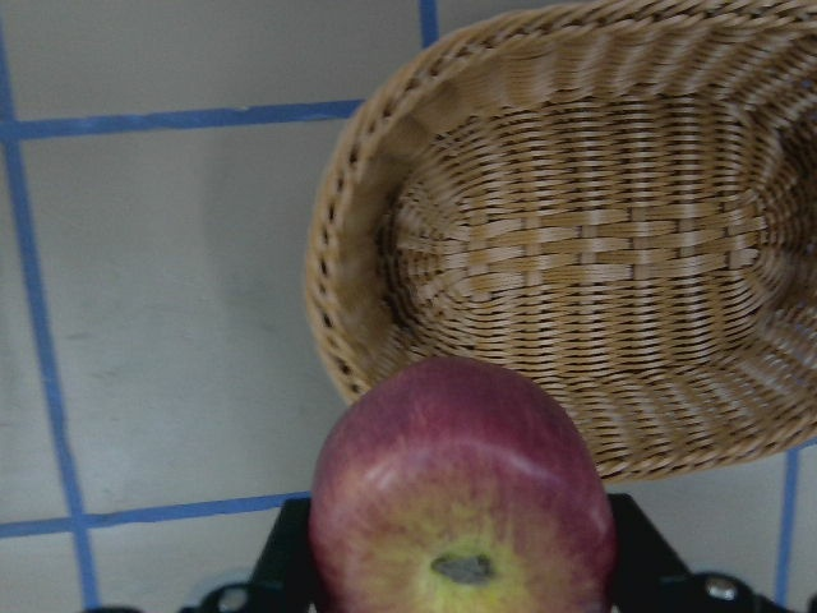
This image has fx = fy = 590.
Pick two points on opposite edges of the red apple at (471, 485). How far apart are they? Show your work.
True size ≈ 6.5 cm
Edges: (313, 485), (601, 485)
Apparent size = 601 − 313 = 288 px
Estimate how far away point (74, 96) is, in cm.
32.3
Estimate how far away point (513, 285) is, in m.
0.351
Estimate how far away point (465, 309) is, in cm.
35.2
